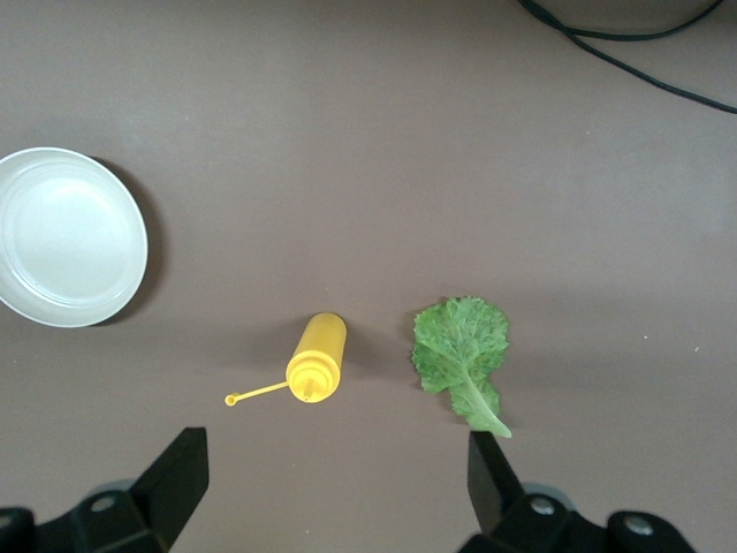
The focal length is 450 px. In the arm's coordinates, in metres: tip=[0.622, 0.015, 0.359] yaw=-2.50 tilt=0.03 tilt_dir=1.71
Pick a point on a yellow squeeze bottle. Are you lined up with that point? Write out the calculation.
Yellow squeeze bottle: at (313, 369)
Where the gripper would land: (363, 286)
Error right in the picture ≈ -0.038 m
Error up in the picture ≈ -0.046 m
Picture right, in the arm's axes = (cos(yaw), sin(yaw)) = (cos(-2.50), sin(-2.50)) = (-0.801, -0.598)
Picture up, in the arm's axes = (-sin(yaw), cos(yaw)) = (0.598, -0.801)
Move = error right × picture right + error up × picture up = -0.038 × (-0.801, -0.598) + (-0.046) × (0.598, -0.801) = (0.003, 0.060) m
Target = tip + move = (0.622, 0.015) + (0.003, 0.060) = (0.625, 0.075) m
Length of the move = √(0.003² + 0.060²) = 0.060 m
Lined up (within 0.02 m)? 0.060 ≥ 0.02, so no
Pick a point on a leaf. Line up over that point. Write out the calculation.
Leaf: at (462, 345)
Where the gripper would land: (363, 286)
Error right in the picture ≈ 0.112 m
Error up in the picture ≈ -0.066 m
Picture right, in the arm's axes = (cos(yaw), sin(yaw)) = (cos(-2.50), sin(-2.50)) = (-0.801, -0.598)
Picture up, in the arm's axes = (-sin(yaw), cos(yaw)) = (0.598, -0.801)
Move = error right × picture right + error up × picture up = 0.112 × (-0.801, -0.598) + (-0.066) × (0.598, -0.801) = (-0.129, -0.014) m
Target = tip + move = (0.622, 0.015) + (-0.129, -0.014) = (0.493, 0.001) m
Length of the move = √((-0.129)² + (-0.014)²) = 0.130 m
Lined up already (within 0.02 m)? 0.130 ≥ 0.02, so no
